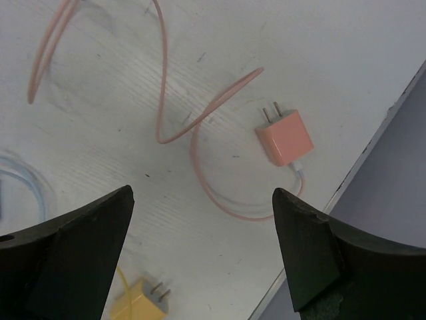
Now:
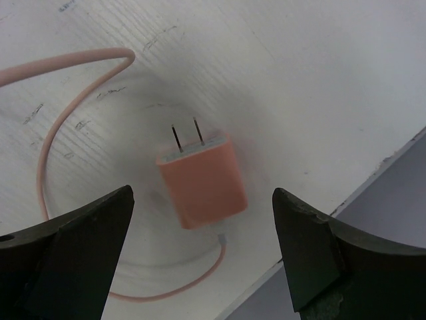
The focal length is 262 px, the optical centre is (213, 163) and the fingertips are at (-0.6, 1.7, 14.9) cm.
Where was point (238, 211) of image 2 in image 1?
[309, 150]
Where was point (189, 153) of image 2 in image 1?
[274, 122]
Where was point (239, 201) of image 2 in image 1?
[308, 145]
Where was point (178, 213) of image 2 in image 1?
[273, 158]
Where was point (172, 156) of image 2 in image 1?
[265, 126]
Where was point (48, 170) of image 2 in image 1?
[196, 150]
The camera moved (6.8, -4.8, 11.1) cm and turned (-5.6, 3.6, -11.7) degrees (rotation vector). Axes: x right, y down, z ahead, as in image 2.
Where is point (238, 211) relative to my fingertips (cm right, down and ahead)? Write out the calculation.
Same point in image 1: (309, 150)
Lens distortion: small
With the camera's turn undone = (309, 150) rotated by (5.6, -3.6, 11.7) degrees = (295, 143)
Parallax in y = 143 - 211 = -68 px
Pixels from centre = 143 - 163 = -20 px
Depth = (focal length × move down - pixels from centre × move ahead) / parallax = (262 × (-4.8) - (-20) × 11.1) / (-68) = (-1257.6 - (-222)) / (-68) = -1035.6 / (-68) = 15.2 cm
Right of the camera = (x - centre x) × depth / focal length = (238 - 213) × 15.2 / 262 = 1.5 cm
Down from the camera = (y - centre y) × depth / focal length = (211 - 163) × 15.2 / 262 = 2.8 cm
Offset = (right, down, depth) - fingertips = (1.5, 2.8, 15.2) - (-0.6, 1.7, 14.9) = (2.1, 1.1, 0.3) cm
Between the fingers? maybe
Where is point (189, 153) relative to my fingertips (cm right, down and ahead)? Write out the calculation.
Same point in image 1: (274, 122)
Lens distortion: small
With the camera's turn undone = (274, 122) rotated by (5.6, -3.6, 11.7) degrees = (268, 108)
Parallax in x = 268 - 189 = 79 px
Pixels from centre = 268 - 213 = 55 px
Depth = (focal length × move right - pixels from centre × move ahead) / parallax = (262 × 6.8 - 55 × 11.1) / 79 = (1781.6 - 610.5) / 79 = 1171.1 / 79 = 14.8 cm
Right of the camera = (x - centre x) × depth / focal length = (189 - 213) × 14.8 / 262 = -1.4 cm
Down from the camera = (y - centre y) × depth / focal length = (153 - 163) × 14.8 / 262 = -0.6 cm
Offset = (right, down, depth) - fingertips = (-1.4, -0.6, 14.8) - (-0.6, 1.7, 14.9) = (-0.8, -2.3, -0.1) cm
Between the fingers? no
